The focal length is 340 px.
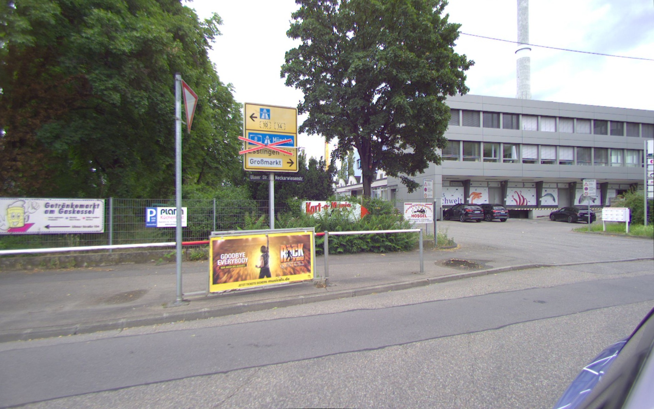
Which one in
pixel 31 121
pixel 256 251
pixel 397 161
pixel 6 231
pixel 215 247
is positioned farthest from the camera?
pixel 397 161

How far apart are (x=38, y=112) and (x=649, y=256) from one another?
65.3 feet

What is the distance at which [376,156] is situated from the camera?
43.4 ft

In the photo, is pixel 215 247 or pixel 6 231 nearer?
pixel 215 247

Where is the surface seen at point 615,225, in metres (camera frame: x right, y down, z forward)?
(17.44, 1.45, 20.16)

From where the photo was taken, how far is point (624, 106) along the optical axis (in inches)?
1546

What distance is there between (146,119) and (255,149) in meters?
4.92

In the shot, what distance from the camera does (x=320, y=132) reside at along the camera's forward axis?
13327 mm

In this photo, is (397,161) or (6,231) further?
(397,161)

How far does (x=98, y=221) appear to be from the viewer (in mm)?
9879

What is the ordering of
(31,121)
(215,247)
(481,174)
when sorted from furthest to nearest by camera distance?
(481,174) > (31,121) > (215,247)

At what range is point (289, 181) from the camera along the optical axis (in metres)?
9.85

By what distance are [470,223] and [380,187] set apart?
81.3 feet

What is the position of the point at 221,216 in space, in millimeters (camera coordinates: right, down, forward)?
(-2906, 454, 9699)

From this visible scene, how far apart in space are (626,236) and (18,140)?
2609cm

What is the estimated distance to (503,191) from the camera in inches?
1530

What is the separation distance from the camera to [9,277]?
6.99 m

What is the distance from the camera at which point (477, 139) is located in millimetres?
35154

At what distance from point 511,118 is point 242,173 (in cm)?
3512

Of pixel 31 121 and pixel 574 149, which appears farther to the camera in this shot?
pixel 574 149

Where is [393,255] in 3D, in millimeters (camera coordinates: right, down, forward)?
(2083, 1552, 9881)

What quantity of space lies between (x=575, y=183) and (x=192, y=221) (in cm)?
4640

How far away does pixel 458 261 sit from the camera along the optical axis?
9158 mm
